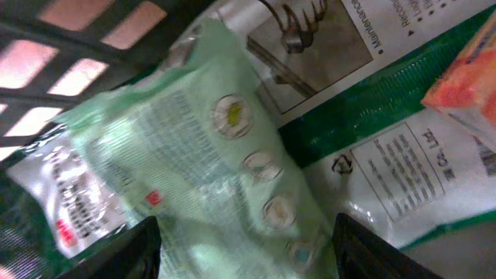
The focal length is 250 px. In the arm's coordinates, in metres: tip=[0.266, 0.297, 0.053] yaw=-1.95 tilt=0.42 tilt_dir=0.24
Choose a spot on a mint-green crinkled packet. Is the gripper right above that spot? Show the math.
Mint-green crinkled packet: at (176, 139)
Where the gripper would land: (246, 228)
Error right in the image ≈ -0.023 m
Error up in the image ≈ 0.034 m
Image right, in the arm's axes = (cos(yaw), sin(yaw)) = (cos(-1.95), sin(-1.95)) = (-0.370, -0.929)
Image up, in the arm's axes = (-sin(yaw), cos(yaw)) = (0.929, -0.370)
Move = error right × image right + error up × image up = -0.023 × (-0.370, -0.929) + 0.034 × (0.929, -0.370) = (0.040, 0.009) m
New position = tip + move = (0.266, 0.297) + (0.040, 0.009) = (0.306, 0.306) m
Distance to move = √(0.040² + 0.009²) = 0.041 m
Lined up (within 0.02 m)? 0.041 ≥ 0.02, so no
